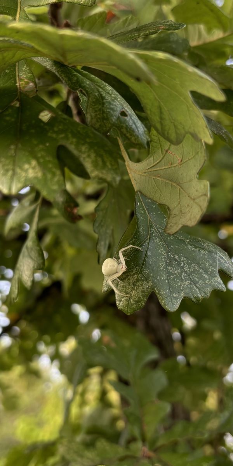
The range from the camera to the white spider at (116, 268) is 25.1 cm.
